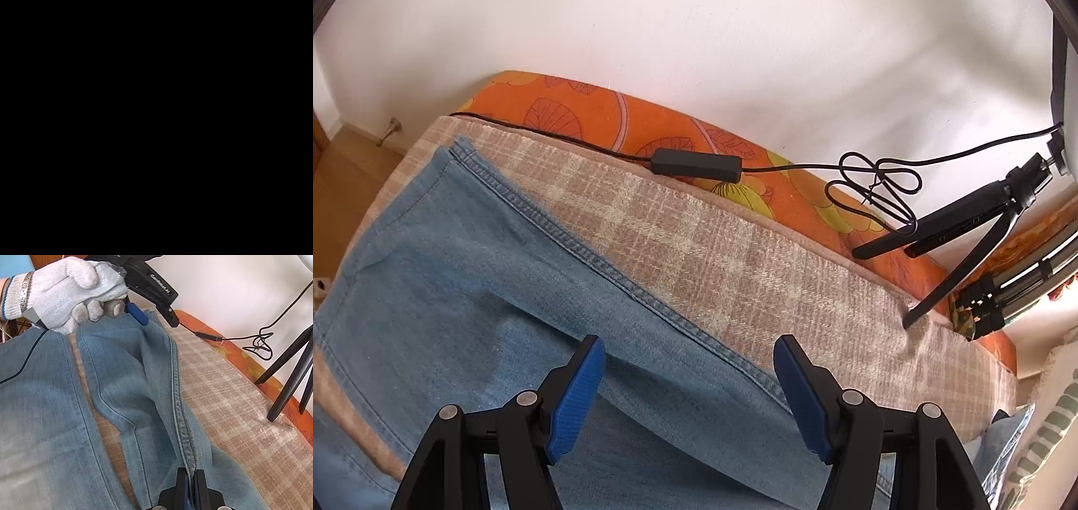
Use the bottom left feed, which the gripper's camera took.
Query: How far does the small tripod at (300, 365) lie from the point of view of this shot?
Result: About 21.2 cm.
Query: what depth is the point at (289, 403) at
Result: About 29.1 cm.
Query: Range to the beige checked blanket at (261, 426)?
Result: About 23.5 cm.
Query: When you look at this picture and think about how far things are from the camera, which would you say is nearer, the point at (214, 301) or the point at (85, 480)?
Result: The point at (85, 480).
